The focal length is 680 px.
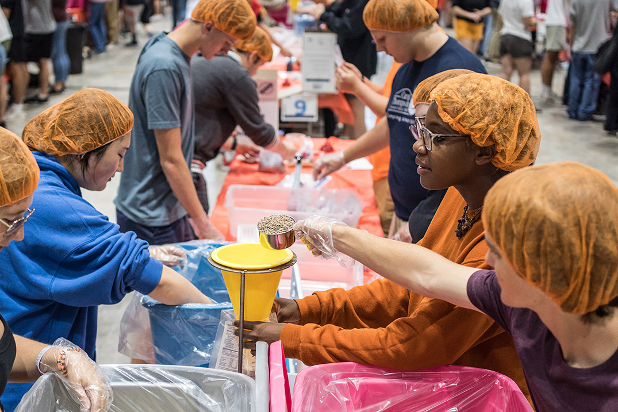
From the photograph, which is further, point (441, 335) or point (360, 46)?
point (360, 46)

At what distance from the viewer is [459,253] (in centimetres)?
165

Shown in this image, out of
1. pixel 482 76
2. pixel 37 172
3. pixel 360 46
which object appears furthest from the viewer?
pixel 360 46

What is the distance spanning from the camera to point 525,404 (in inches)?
55.9

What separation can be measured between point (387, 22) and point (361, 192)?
1376 millimetres

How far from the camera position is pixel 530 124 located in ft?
5.22

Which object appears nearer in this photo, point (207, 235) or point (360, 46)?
point (207, 235)

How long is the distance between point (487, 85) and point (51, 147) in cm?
115

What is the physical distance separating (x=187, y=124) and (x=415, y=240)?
107cm

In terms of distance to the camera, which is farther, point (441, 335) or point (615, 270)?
point (441, 335)

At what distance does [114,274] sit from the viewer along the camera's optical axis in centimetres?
177

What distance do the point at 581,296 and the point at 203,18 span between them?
208 cm

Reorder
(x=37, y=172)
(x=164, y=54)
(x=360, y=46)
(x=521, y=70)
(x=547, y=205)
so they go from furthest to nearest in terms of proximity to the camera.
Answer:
(x=521, y=70) > (x=360, y=46) > (x=164, y=54) > (x=37, y=172) > (x=547, y=205)

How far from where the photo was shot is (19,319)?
1.79 metres

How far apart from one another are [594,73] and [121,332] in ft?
26.3

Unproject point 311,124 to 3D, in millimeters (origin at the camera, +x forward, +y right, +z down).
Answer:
(7400, 25, -880)

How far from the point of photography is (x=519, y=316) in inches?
51.0

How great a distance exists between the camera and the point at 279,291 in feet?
8.49

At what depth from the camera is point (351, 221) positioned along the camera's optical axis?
3385mm

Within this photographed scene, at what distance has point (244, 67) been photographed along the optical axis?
3665 millimetres

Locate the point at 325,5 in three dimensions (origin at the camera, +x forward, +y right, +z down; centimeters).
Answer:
(712, 16, -207)

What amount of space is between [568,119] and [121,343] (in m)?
7.89

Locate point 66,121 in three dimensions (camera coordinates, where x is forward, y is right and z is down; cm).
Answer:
(182, -66, -23)
